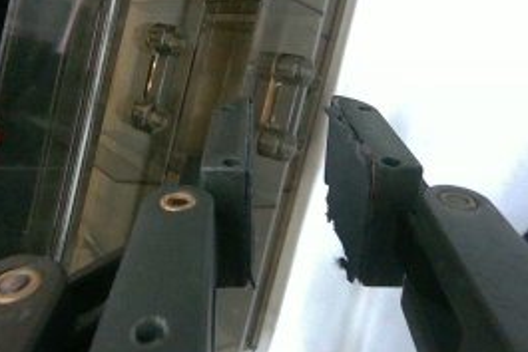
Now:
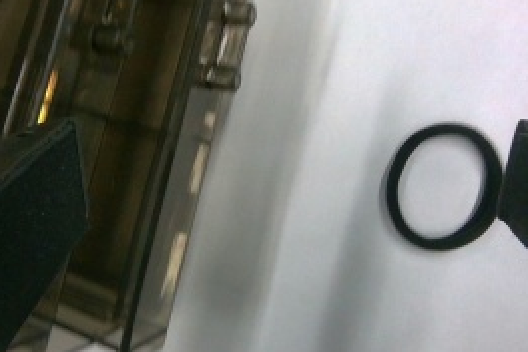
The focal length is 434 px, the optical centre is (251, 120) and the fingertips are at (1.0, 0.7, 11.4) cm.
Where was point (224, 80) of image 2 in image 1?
[269, 147]
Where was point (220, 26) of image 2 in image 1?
[271, 84]
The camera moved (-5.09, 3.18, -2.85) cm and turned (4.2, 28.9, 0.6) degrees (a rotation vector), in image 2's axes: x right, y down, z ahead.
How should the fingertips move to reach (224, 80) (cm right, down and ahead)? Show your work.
Match in image 1: (269, 147)
Lens distortion: small
With the camera's turn undone = (269, 147) rotated by (-4.2, -28.9, -0.6) degrees = (34, 186)
Disparity in x = 34 - 224 = -190 px
Pixels from centre = 34 - 251 = -217 px
Depth = (focal length * move right - pixels from centre * move ahead) / disparity = (434 * (-5.09) - (-217) * (-2.85)) / (-190) = (-2209.06 - 618.45) / (-190) = -2827.51 / (-190) = 14.9 cm
Right of the camera = (x - centre x) * depth / focal length = (224 - 251) * 14.9 / 434 = -0.9 cm
Down from the camera = (y - centre y) * depth / focal length = (80 - 120) * 14.9 / 434 = -1.4 cm
From the fingertips = (right, down, depth) - fingertips = (-0.9, -1.4, 14.9) - (1.0, 0.7, 11.4) = (-1.9, -2.1, 3.5) cm
Between the fingers? no
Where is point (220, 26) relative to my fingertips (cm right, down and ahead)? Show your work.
Match in image 1: (271, 84)
Lens distortion: small
With the camera's turn undone = (271, 84) rotated by (-4.2, -28.9, -0.6) degrees = (37, 115)
Disparity in x = 37 - 220 = -183 px
Pixels from centre = 37 - 251 = -214 px
Depth = (focal length * move right - pixels from centre * move ahead) / disparity = (434 * (-5.09) - (-214) * (-2.85)) / (-183) = (-2209.06 - 609.9) / (-183) = -2818.96 / (-183) = 15.4 cm
Right of the camera = (x - centre x) * depth / focal length = (220 - 251) * 15.4 / 434 = -1.1 cm
Down from the camera = (y - centre y) * depth / focal length = (26 - 120) * 15.4 / 434 = -3.3 cm
From the fingertips = (right, down, depth) - fingertips = (-1.1, -3.3, 15.4) - (1.0, 0.7, 11.4) = (-2.1, -4.0, 4.0) cm
Between the fingers? no
